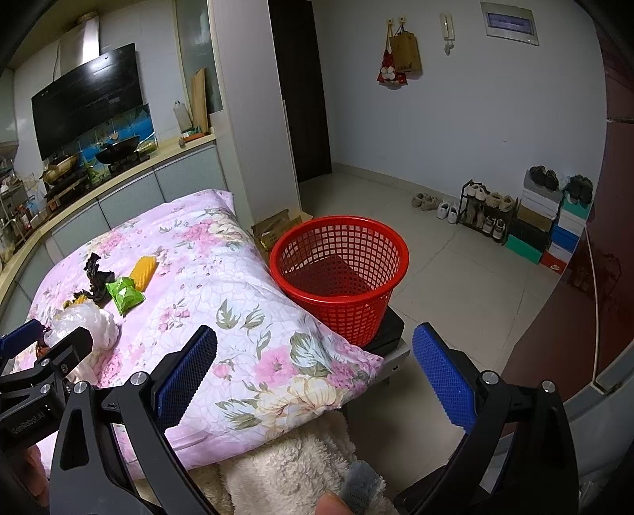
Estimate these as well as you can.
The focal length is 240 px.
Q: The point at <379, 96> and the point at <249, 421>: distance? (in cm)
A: 226 centimetres.
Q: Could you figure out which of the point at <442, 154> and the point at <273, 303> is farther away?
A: The point at <442, 154>.
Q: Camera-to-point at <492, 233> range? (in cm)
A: 134 centimetres.
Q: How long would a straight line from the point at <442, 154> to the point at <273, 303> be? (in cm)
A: 191 centimetres.
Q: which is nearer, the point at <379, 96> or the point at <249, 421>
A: The point at <249, 421>.
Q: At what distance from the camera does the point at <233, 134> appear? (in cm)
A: 100 centimetres.
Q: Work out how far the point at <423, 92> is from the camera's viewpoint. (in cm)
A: 140 centimetres.
